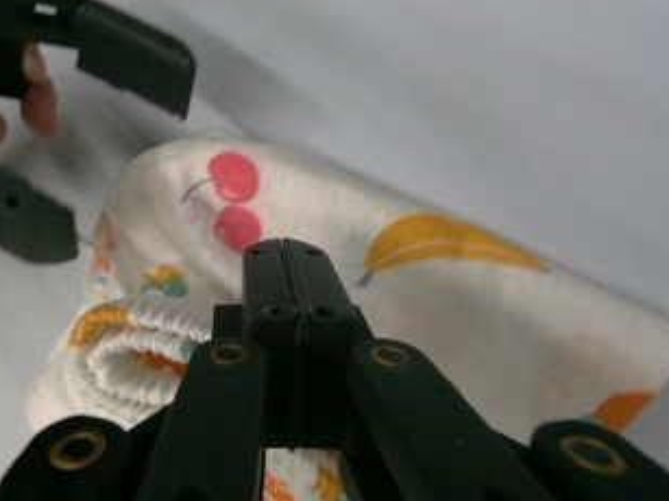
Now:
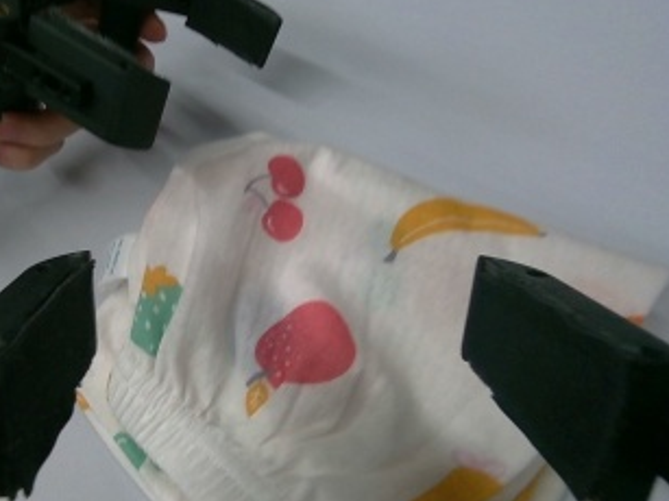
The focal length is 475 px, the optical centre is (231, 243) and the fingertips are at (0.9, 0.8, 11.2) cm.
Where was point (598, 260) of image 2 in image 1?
[610, 311]
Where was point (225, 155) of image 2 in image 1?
[159, 160]
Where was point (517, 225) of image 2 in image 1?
[516, 255]
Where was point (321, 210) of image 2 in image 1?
[282, 216]
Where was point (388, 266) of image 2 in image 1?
[362, 291]
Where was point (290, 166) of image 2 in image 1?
[238, 165]
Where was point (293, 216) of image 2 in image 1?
[249, 223]
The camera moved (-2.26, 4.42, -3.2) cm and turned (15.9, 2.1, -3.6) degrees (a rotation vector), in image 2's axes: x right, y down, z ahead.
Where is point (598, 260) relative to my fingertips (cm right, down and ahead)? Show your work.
In image 1: (610, 311)
Lens distortion: small
With the camera's turn undone = (610, 311) rotated by (-15.9, -2.1, 3.6) degrees = (605, 476)
Disparity in y = 476 - 260 = 216 px
Pixels from centre = 476 - 243 = 233 px
Depth = (focal length * move down - pixels from centre * move ahead) / disparity = (475 * 4.42 - 233 * (-3.2)) / 216 = (2099.5 - (-745.6)) / 216 = 2845.1 / 216 = 13.2 cm
Right of the camera = (x - centre x) * depth / focal length = (598 - 231) * 13.2 / 475 = 10.2 cm
Down from the camera = (y - centre y) * depth / focal length = (260 - 243) * 13.2 / 475 = 0.5 cm
From the fingertips = (right, down, depth) - fingertips = (10.2, 0.5, 13.2) - (0.9, 0.8, 11.2) = (9.3, -0.3, 2.0) cm
Between the fingers? no
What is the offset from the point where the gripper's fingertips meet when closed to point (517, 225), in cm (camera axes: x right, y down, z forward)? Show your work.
In image 1: (516, 255)
Lens distortion: small
With the camera's turn undone = (516, 255) rotated by (-15.9, -2.1, 3.6) degrees = (501, 408)
Disparity in y = 408 - 225 = 183 px
Pixels from centre = 408 - 243 = 165 px
Depth = (focal length * move down - pixels from centre * move ahead) / disparity = (475 * 4.42 - 165 * (-3.2)) / 183 = (2099.5 - (-528)) / 183 = 2627.5 / 183 = 14.4 cm
Right of the camera = (x - centre x) * depth / focal length = (517 - 231) * 14.4 / 475 = 8.7 cm
Down from the camera = (y - centre y) * depth / focal length = (225 - 243) * 14.4 / 475 = -0.5 cm
From the fingertips = (right, down, depth) - fingertips = (8.7, -0.5, 14.4) - (0.9, 0.8, 11.2) = (7.8, -1.3, 3.2) cm
Between the fingers? no
